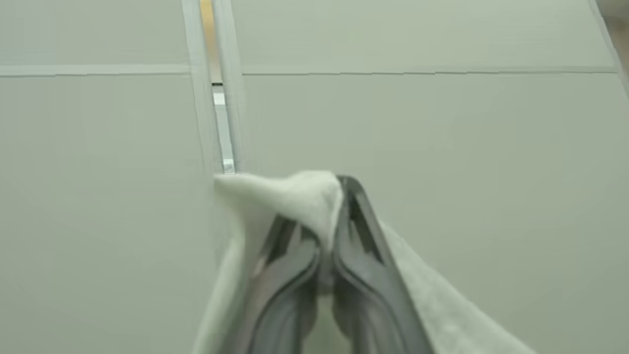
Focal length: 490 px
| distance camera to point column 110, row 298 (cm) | 66.1 |
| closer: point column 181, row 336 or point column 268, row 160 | point column 181, row 336 |
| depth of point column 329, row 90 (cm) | 86.7 |
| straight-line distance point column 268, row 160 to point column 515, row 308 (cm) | 51.9 |
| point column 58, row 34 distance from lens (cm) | 73.2 |
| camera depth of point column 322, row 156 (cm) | 82.3 |
